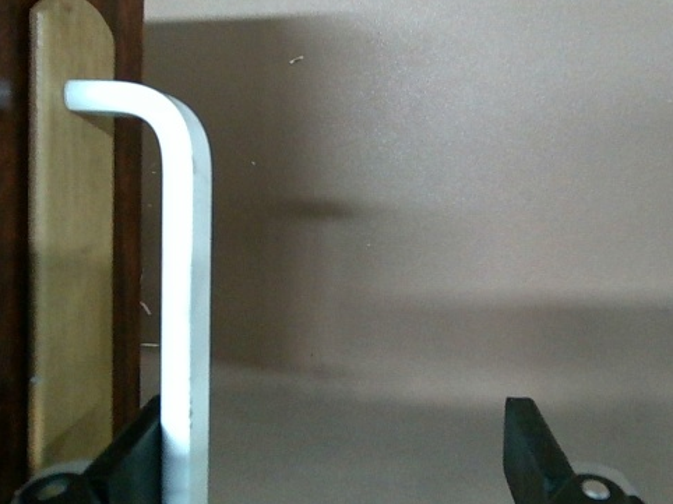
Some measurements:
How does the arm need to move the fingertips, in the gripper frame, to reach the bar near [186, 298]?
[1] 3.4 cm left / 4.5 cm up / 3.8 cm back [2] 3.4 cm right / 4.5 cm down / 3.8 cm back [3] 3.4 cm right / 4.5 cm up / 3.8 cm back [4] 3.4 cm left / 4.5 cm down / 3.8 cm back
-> 1
